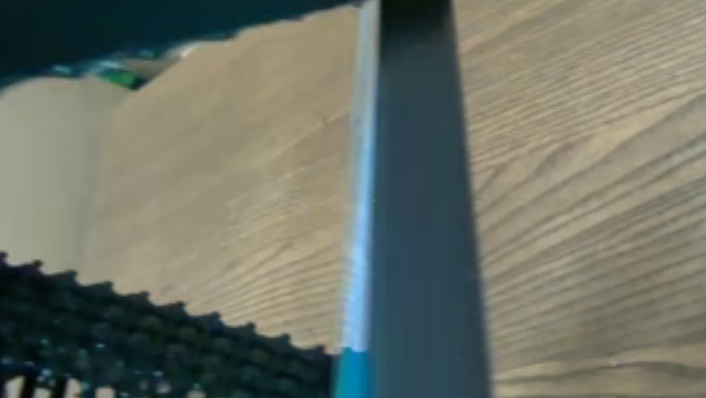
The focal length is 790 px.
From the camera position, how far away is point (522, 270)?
0.43 meters

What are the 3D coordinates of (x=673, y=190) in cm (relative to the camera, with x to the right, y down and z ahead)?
(15.7, -0.4, 36.9)

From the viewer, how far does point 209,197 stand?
2.398 ft

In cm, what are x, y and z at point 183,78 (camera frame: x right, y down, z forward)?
(-17.4, -12.6, 84.6)

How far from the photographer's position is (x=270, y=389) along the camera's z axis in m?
0.14

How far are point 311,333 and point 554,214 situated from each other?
0.703 feet

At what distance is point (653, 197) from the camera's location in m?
0.38

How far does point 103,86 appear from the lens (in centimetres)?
103.6

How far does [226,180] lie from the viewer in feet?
2.35

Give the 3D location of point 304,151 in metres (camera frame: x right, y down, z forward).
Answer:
(-0.036, -0.038, 0.632)

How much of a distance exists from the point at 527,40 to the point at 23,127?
692 mm

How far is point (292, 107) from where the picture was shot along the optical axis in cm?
66.2

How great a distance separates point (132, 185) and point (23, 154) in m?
0.17

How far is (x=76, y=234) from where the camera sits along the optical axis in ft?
3.17

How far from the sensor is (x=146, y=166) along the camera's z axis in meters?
0.86
